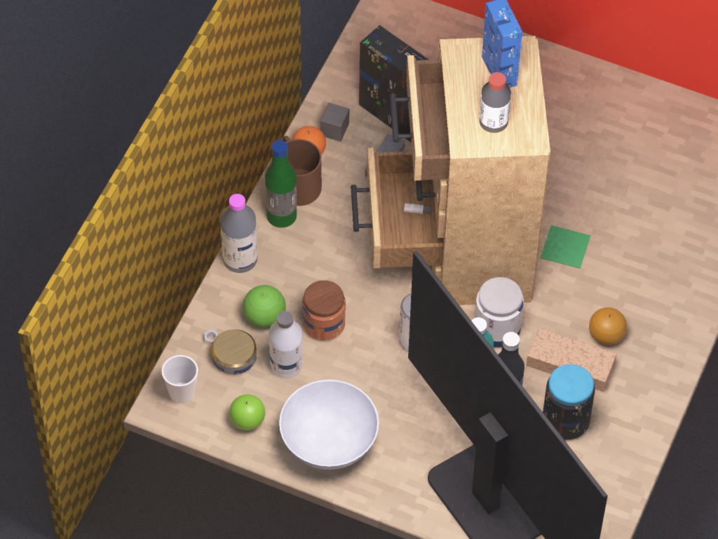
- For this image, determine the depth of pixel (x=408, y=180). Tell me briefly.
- Seen from the camera, pixel (x=408, y=180) lies at a depth of 507 cm.
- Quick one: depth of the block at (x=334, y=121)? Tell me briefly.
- Looking through the camera, the block at (x=334, y=121) is about 522 cm away.
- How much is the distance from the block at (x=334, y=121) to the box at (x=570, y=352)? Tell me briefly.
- The Euclidean distance from the block at (x=334, y=121) to the box at (x=570, y=352) measures 69 cm.
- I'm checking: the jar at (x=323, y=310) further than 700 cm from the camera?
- no
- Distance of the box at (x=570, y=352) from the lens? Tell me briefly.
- From the lens, the box at (x=570, y=352) is about 495 cm away.
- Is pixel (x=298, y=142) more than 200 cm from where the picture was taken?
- yes
